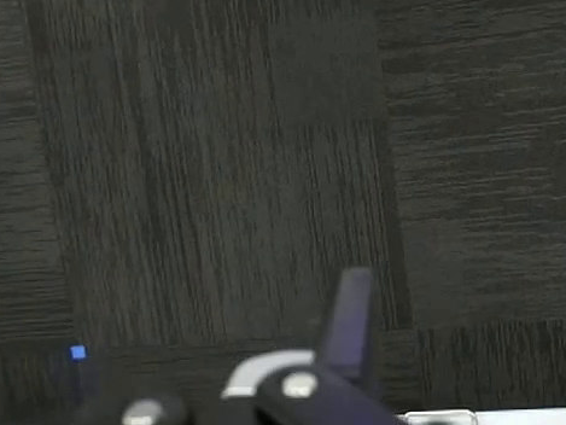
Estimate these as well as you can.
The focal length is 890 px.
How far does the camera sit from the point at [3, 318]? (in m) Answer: 1.65 metres
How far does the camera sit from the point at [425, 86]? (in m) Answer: 1.32 metres
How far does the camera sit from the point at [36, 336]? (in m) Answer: 1.63 metres
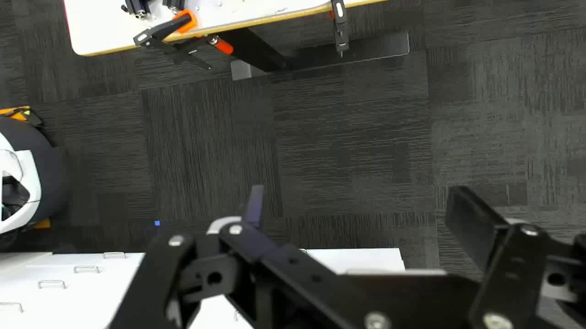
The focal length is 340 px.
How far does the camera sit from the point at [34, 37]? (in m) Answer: 1.52 metres
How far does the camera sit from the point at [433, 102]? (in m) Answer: 1.22 metres
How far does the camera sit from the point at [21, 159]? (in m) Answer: 1.37 metres
